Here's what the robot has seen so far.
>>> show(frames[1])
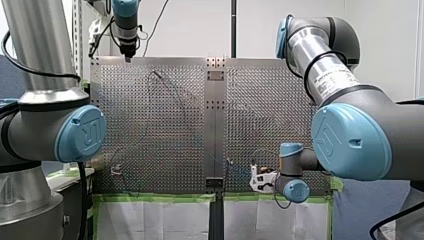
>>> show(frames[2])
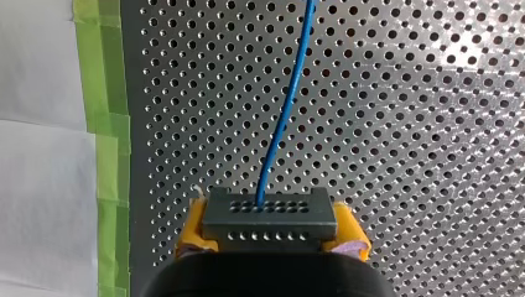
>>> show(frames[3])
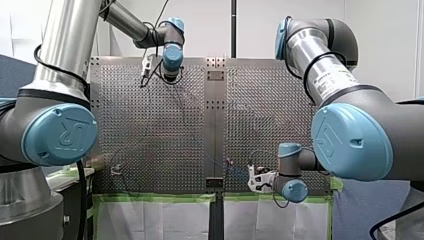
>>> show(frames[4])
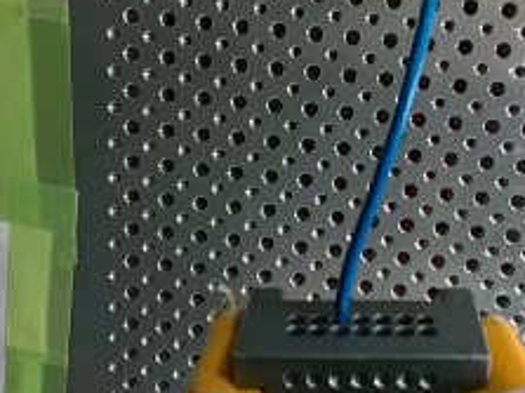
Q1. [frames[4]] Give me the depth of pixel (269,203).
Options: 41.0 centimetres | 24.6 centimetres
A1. 41.0 centimetres

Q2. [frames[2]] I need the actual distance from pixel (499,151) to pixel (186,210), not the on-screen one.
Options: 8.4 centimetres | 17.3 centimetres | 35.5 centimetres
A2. 35.5 centimetres

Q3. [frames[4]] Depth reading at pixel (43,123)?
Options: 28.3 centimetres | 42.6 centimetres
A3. 42.6 centimetres

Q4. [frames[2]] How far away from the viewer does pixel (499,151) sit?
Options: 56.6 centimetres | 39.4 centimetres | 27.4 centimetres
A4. 39.4 centimetres

